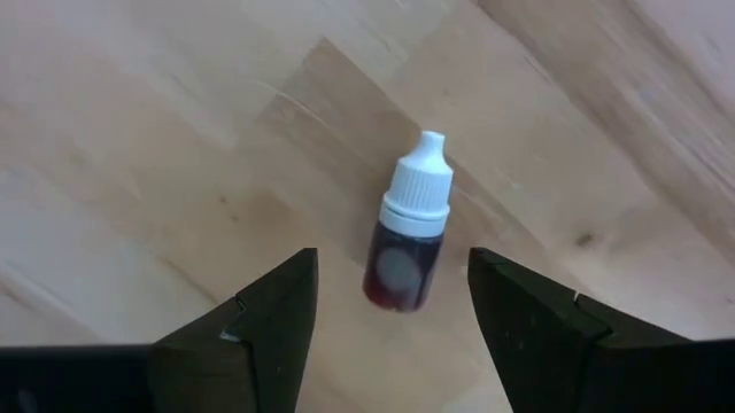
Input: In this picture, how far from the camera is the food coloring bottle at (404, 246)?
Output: 10 cm
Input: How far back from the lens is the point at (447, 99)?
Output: 10 cm
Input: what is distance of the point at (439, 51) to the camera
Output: 10 cm
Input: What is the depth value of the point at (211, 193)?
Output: 11 cm
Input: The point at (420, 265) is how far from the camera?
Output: 10 cm
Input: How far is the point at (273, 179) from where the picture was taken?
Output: 11 cm
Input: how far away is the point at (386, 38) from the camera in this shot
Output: 10 cm
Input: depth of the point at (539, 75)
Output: 10 cm
